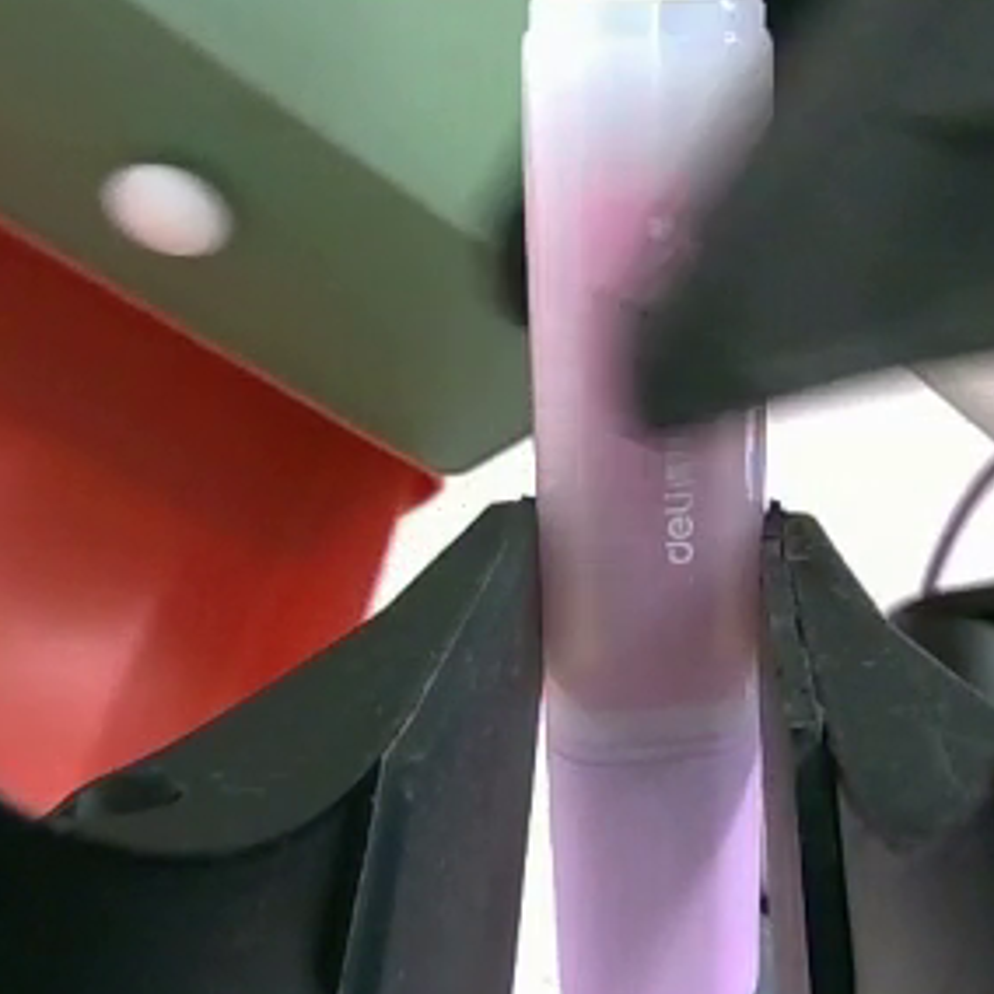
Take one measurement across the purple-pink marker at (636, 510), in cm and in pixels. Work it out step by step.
True size ≈ 2.2 cm
Endpoints: (539, 509), (759, 512)
Size in pixels = √((759 - 539)² + (512 - 509)²) = 220 px
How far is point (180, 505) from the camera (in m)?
0.354
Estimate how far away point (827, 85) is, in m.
0.117
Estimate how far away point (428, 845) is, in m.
0.080
